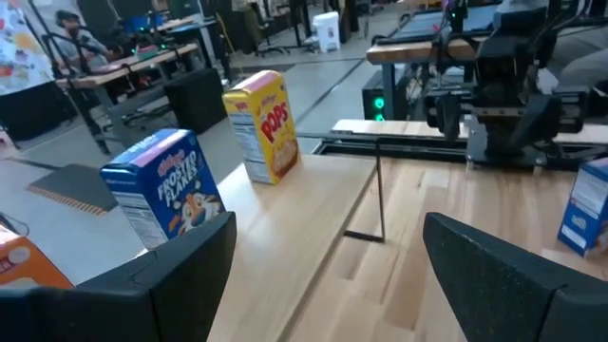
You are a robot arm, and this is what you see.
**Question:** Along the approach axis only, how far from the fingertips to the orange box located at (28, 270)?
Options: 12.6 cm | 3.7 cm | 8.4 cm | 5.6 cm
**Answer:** 5.6 cm

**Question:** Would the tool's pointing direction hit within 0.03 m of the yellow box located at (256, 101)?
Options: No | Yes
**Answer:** No

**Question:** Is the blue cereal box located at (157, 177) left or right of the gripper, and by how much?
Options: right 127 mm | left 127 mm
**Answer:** left 127 mm

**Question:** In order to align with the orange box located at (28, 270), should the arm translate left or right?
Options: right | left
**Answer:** left

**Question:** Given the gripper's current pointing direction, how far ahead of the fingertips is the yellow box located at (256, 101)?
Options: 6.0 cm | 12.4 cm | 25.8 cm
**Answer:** 25.8 cm

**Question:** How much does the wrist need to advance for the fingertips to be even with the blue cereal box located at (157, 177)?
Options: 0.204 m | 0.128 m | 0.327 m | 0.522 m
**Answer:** 0.128 m

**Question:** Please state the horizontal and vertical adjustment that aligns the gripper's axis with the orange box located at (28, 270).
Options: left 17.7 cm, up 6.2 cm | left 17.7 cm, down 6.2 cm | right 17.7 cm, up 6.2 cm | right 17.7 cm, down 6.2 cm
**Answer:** left 17.7 cm, down 6.2 cm

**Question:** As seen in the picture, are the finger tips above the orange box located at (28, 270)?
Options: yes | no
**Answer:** yes

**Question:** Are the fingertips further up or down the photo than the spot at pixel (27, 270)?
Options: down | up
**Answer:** up

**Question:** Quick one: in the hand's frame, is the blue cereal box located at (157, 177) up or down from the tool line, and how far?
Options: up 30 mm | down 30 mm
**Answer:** down 30 mm

